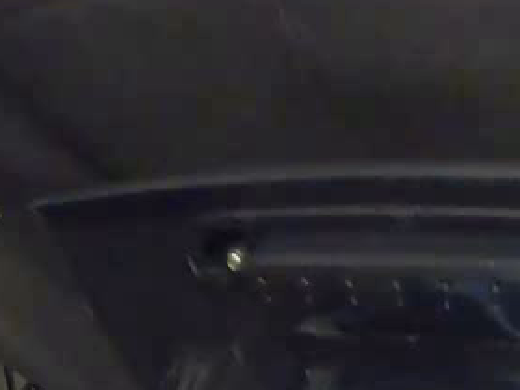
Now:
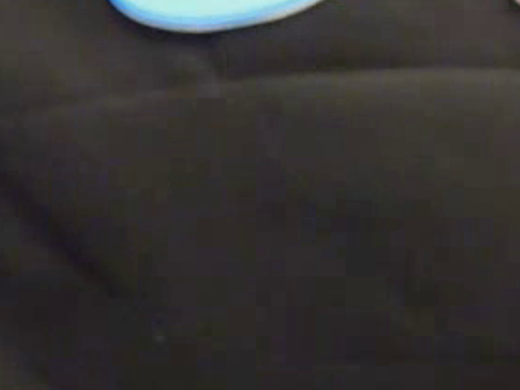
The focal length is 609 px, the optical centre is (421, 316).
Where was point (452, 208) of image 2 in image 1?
[499, 100]
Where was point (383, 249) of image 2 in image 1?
[421, 145]
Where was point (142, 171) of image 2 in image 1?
[150, 65]
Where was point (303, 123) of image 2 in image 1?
[329, 5]
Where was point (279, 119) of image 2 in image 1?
[301, 2]
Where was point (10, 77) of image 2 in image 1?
out of view
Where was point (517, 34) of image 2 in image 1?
out of view
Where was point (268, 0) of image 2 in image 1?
out of view
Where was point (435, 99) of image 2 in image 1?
out of view
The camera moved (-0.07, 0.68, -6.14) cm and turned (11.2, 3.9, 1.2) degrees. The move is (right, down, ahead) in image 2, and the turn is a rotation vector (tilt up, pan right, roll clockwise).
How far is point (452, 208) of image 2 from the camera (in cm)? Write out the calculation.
In image 1: (499, 100)
Lens distortion: too large to triangulate
Depth ≈ 58.6 cm
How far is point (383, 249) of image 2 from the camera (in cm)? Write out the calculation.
In image 1: (421, 145)
Lens distortion: too large to triangulate
Depth ≈ 61.9 cm
